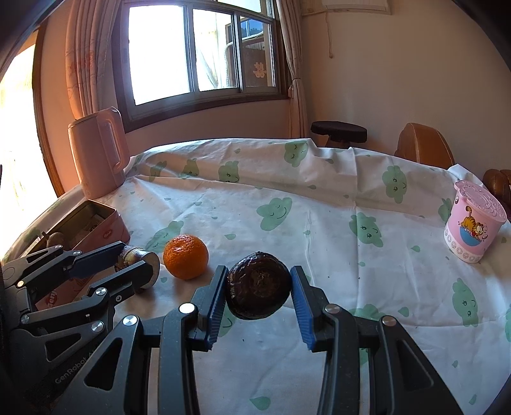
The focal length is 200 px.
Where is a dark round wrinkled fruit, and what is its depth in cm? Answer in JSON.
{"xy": [258, 290], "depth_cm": 10.2}
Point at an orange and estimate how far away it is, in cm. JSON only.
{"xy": [185, 254], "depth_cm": 17.0}
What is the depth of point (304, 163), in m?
0.304
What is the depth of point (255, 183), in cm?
32.4
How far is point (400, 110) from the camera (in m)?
1.462
